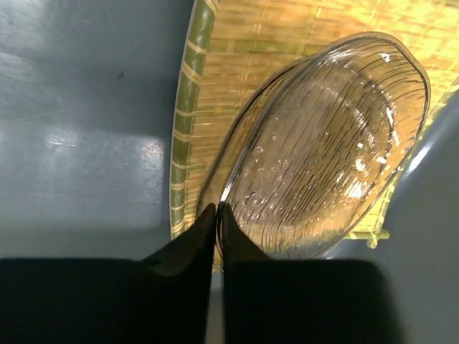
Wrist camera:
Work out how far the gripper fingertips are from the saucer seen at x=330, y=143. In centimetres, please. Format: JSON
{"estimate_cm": 7.9}
